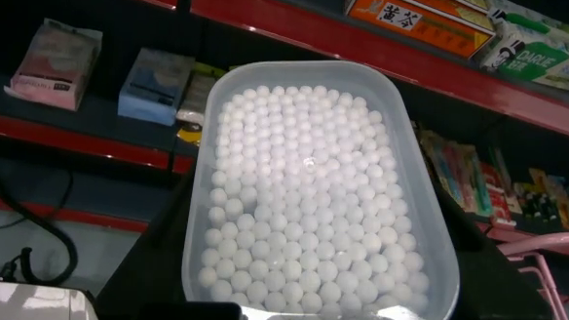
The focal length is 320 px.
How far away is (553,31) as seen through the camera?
0.475m

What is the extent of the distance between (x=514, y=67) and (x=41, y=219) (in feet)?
4.072

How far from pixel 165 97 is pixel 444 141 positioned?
2.606 ft

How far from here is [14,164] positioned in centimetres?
95.2

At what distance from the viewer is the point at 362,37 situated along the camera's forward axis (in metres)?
0.393

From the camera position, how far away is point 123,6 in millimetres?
739

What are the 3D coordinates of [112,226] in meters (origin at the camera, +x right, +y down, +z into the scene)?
(-0.580, 0.225, 1.053)

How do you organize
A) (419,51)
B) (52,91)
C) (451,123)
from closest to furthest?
(419,51)
(52,91)
(451,123)

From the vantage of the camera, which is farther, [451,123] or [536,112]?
[451,123]

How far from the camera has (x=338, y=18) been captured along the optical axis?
0.379 metres

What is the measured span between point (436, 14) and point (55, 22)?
784mm

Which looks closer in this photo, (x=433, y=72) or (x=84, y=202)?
(x=433, y=72)

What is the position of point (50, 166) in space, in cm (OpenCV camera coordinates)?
(-73.8, 2.0, 97.9)

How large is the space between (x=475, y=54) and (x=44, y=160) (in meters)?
1.157

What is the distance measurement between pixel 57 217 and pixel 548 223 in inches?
59.69

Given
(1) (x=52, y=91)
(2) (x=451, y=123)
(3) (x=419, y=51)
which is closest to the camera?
(3) (x=419, y=51)

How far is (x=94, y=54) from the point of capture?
717 millimetres

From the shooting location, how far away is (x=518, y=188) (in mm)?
1021

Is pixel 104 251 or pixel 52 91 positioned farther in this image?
pixel 104 251

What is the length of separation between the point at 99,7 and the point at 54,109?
0.888 feet

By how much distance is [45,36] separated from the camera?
2.246ft

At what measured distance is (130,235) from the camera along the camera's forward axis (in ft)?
3.531

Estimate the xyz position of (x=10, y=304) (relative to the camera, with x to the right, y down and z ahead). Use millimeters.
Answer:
(-624, 330, 702)
